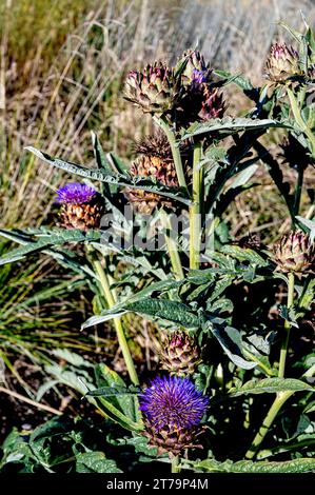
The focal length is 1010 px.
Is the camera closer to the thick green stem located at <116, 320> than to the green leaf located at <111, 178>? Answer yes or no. No
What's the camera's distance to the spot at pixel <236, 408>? About 144.6 centimeters
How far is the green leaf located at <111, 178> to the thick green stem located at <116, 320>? About 27.9 centimeters
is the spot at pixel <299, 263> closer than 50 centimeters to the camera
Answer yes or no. No
